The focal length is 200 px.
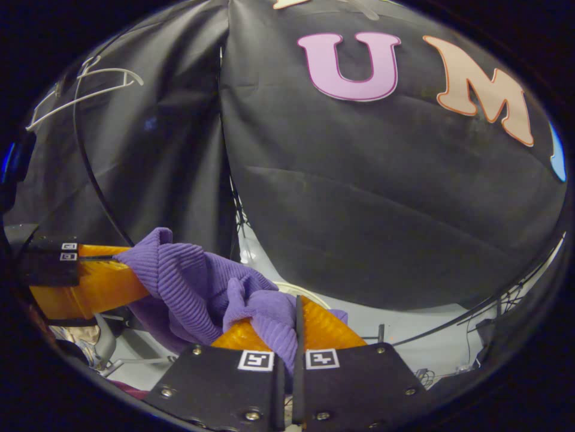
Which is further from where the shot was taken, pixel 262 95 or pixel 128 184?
pixel 262 95

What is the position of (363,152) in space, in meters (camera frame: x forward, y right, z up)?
(0.470, 0.208, 0.201)

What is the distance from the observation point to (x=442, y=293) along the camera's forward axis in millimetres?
552

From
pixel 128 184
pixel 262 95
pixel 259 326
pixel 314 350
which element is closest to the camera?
pixel 314 350

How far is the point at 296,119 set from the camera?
0.505 metres

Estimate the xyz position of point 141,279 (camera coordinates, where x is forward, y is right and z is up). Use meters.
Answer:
(0.089, -0.094, -0.045)

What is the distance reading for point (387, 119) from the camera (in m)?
0.384

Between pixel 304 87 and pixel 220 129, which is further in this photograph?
pixel 220 129

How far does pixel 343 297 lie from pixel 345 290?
0.248 ft

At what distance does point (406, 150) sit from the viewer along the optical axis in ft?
1.317

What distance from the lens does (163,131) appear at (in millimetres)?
449

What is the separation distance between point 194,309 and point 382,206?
0.542m

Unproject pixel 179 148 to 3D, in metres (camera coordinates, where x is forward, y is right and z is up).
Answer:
(0.524, -0.359, 0.256)

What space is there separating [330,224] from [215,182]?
442mm

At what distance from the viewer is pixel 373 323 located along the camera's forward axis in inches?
32.57

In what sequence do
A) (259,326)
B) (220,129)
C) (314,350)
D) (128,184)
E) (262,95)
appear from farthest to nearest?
(220,129) > (262,95) > (128,184) > (259,326) > (314,350)

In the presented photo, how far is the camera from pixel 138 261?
3.59 inches

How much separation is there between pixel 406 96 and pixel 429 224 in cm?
41.1

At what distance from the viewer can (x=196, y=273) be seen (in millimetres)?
120

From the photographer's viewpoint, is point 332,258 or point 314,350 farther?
point 332,258

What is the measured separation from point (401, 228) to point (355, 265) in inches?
10.17

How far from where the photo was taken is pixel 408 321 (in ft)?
2.597

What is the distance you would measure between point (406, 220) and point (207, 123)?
762mm
